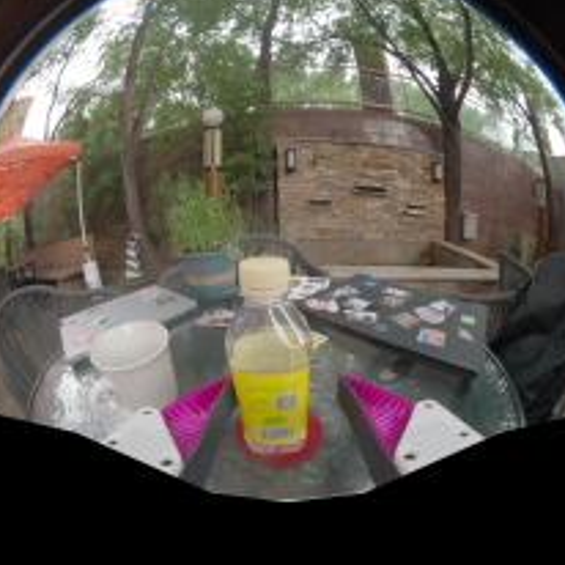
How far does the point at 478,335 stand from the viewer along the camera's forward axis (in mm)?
285

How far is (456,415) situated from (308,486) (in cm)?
18.6

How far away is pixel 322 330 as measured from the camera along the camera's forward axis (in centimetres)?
40.5

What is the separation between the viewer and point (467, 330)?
12.04 inches

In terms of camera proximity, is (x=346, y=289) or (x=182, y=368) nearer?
(x=182, y=368)

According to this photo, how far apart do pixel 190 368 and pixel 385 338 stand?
11.30 inches

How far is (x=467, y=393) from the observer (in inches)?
8.34

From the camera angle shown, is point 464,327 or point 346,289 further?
point 346,289

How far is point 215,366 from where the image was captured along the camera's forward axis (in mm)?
315

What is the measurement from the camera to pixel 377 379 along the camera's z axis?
0.276 metres

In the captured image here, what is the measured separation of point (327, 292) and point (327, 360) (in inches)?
8.22

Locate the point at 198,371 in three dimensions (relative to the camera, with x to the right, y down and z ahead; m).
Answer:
(-0.116, 0.122, 0.300)

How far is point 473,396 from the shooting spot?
204 mm

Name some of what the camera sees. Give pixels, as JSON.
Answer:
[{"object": "white ceramic cup", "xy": [135, 363]}, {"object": "round glass-topped patio table", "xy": [448, 404]}, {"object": "pale cap", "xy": [264, 272]}]

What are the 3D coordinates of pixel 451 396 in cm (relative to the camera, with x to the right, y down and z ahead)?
(21.1, 14.4, 21.8)

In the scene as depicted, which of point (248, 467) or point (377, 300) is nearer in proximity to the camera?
point (248, 467)

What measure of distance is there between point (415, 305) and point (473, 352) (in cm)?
17.0

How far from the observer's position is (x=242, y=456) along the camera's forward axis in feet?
0.582
